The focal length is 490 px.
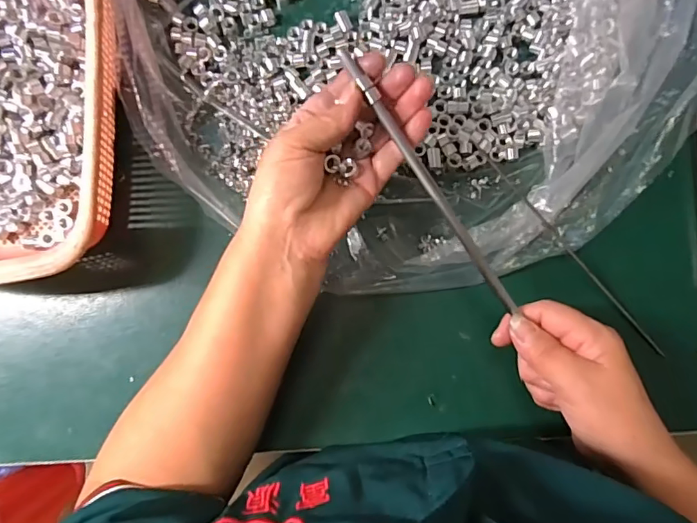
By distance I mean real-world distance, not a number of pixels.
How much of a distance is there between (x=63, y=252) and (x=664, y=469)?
1.329ft

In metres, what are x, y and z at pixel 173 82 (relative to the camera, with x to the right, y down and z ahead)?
(-0.141, -0.144, 0.400)

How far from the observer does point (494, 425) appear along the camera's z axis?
38.9 centimetres

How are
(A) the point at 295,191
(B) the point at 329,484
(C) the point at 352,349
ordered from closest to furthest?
(B) the point at 329,484 < (A) the point at 295,191 < (C) the point at 352,349

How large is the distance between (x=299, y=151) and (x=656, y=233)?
31.3cm

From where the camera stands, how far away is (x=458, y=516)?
8.51 inches

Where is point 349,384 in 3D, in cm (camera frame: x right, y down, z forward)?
(0.1, 9.7, 38.8)

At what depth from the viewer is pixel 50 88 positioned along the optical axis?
14.80 inches

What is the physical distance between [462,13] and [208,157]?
0.239 metres

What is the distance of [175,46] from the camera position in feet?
1.318

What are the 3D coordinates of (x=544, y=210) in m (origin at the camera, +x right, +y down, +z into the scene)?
(0.153, -0.040, 0.380)

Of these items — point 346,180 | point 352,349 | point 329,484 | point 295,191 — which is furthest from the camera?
point 352,349

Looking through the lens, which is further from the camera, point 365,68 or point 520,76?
point 520,76

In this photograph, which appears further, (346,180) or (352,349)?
(352,349)

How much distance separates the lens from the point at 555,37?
39.4 centimetres

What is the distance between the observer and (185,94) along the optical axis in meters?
0.402

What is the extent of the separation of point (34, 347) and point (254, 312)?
8.15 inches

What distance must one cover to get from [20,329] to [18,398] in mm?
53

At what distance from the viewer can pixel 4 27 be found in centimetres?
37.3

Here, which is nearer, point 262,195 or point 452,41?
point 262,195

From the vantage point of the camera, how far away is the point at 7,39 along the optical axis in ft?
1.223

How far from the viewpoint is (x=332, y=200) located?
12.75 inches

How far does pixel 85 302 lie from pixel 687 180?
0.499m
